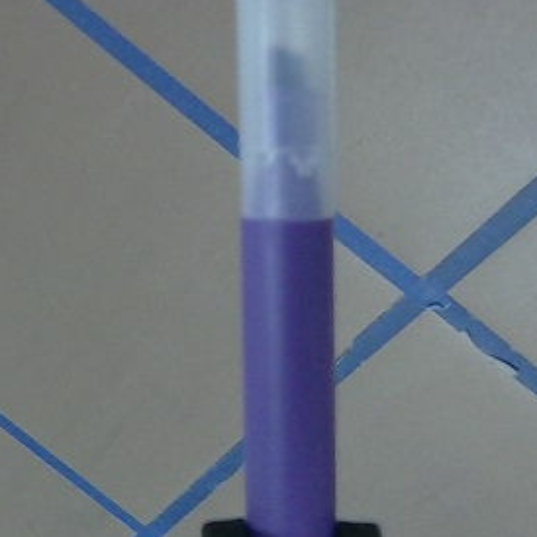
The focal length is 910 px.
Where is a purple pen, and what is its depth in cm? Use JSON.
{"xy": [283, 20], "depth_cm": 13.9}
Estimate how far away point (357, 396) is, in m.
0.382
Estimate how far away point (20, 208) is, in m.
0.405
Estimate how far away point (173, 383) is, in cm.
42.5
